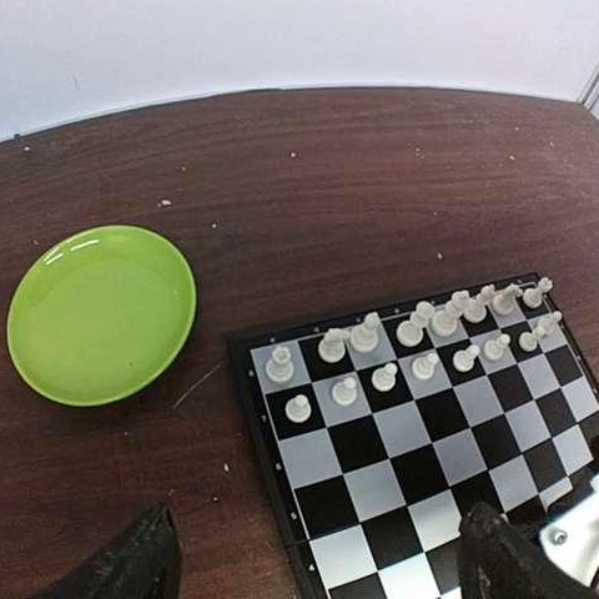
* **fingers to the board at x=372, y=481 forward along the gripper's axis:** 11.6 cm.
* **the board at x=372, y=481 L-R distance from jaws:** 3.2 cm right.
